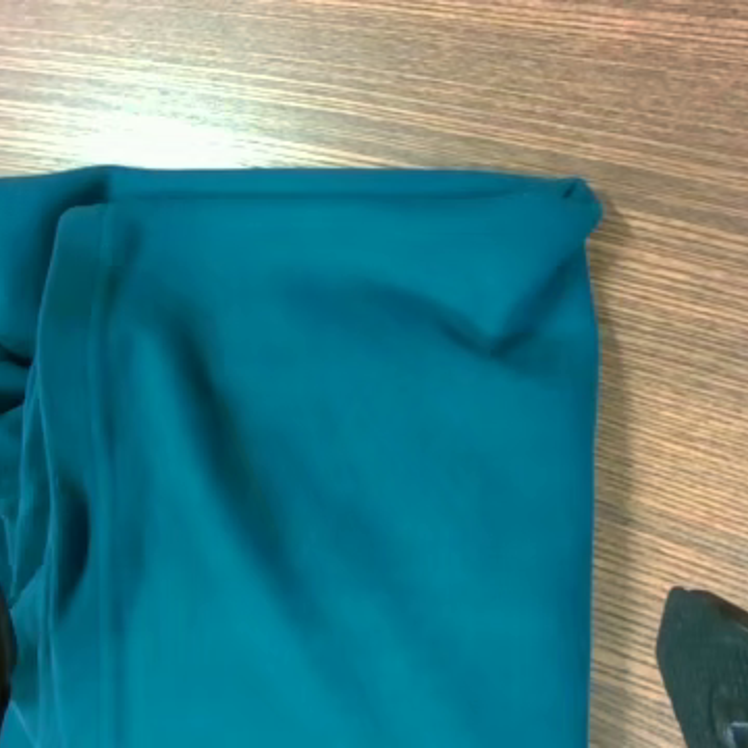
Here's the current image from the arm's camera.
How big is the sideways gap from the hand to the fabric at <188, 397>, and which way in mm? To be in line with the fabric at <188, 397>, the fingertips should slide 59 mm to the left.
